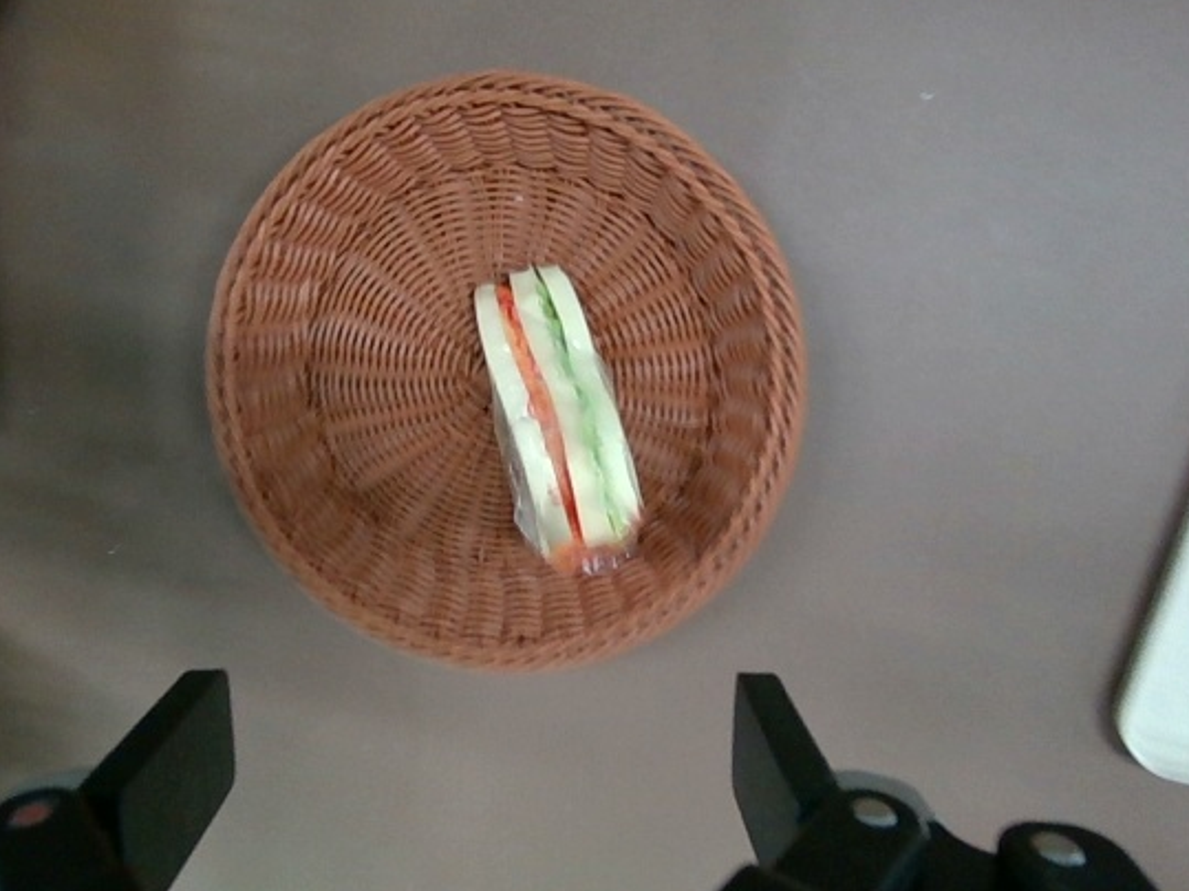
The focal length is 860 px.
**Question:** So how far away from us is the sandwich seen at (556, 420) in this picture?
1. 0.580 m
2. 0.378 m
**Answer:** 2

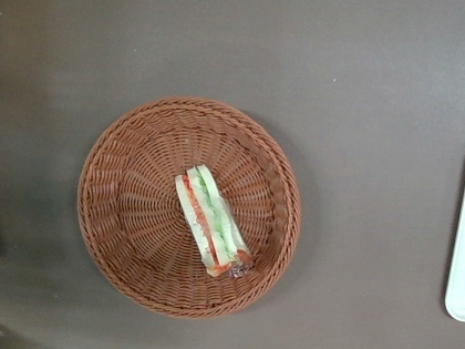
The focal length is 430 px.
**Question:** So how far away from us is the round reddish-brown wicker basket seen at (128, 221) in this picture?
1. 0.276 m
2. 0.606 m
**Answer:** 2

